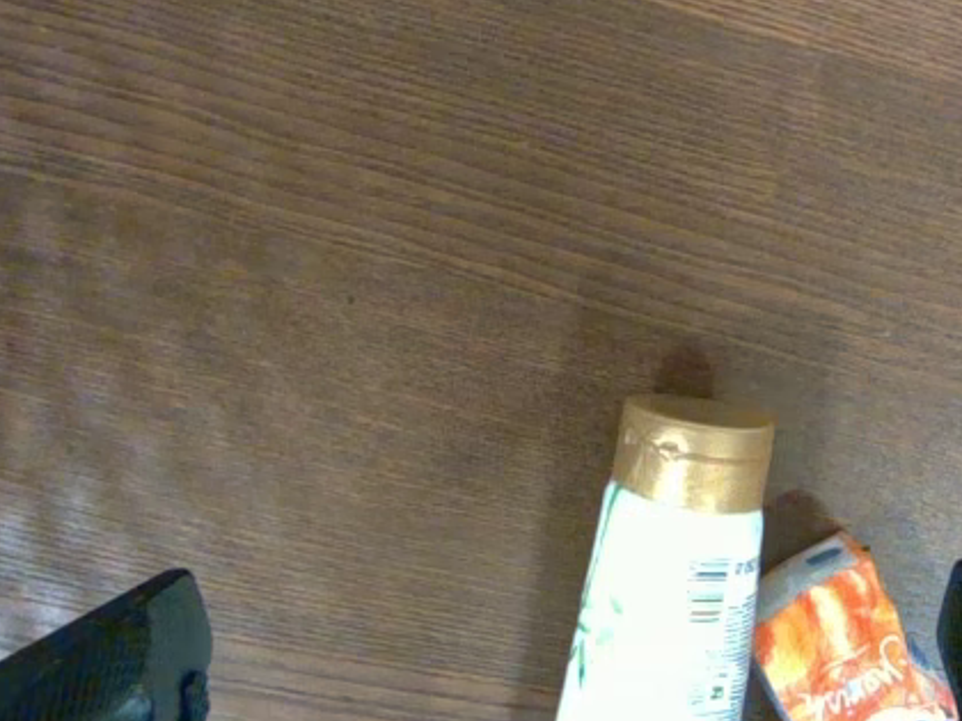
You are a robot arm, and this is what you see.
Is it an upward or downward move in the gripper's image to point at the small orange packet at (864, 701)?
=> down
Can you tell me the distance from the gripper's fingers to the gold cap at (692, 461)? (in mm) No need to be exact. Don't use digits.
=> one hundred twenty-six millimetres
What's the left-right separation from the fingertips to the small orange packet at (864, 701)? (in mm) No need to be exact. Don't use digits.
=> ninety-five millimetres right
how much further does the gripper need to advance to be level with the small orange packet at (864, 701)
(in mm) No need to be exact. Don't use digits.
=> ninety-six millimetres
